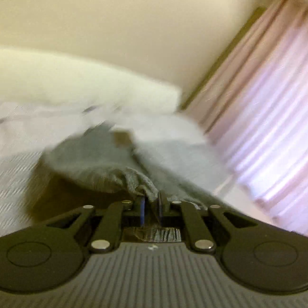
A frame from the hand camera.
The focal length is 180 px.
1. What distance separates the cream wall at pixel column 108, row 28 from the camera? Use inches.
The camera is 22.9 inches from the cream wall at pixel column 108, row 28.
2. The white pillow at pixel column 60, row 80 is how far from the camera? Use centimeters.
Its depth is about 54.4 centimeters.
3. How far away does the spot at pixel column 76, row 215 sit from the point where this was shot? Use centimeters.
Close to 8.3 centimeters.
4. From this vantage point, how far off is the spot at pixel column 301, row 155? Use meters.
1.098 meters from the camera.
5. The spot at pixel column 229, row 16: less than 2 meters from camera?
Yes
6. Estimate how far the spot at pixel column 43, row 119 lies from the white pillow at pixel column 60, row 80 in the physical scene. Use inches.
The distance is about 9.0 inches.
